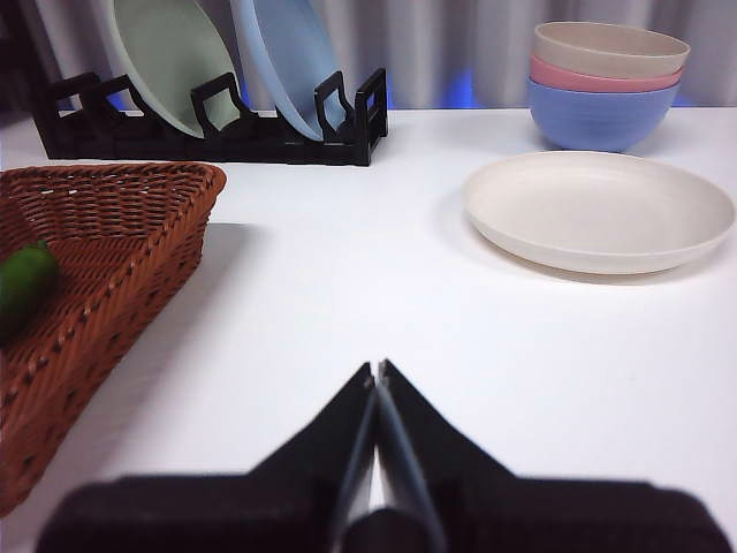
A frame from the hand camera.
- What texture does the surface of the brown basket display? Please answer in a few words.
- A woven, wicker-like texture
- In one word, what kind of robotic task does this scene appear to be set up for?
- Tidying
- Let me check the distance from the surface at (415, 452) to the cucumber seen at (25, 280). Measure in centimeters. Reply in plain English.
- Straight line: 32.0 centimeters.
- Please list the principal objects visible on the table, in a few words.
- Basket, green vegetable, dish rack, plates, bowls
- Give me the depth of the cucumber seen at (25, 280). Measure in centimeters. Reply in plain English.
- I'd say 31.6 centimeters.
- Work out how far the black dish rack seen at (209, 128) is from the camera's viewpoint. Measure in centimeters. Reply in plain English.
- The camera is 59.9 centimeters from the black dish rack seen at (209, 128).
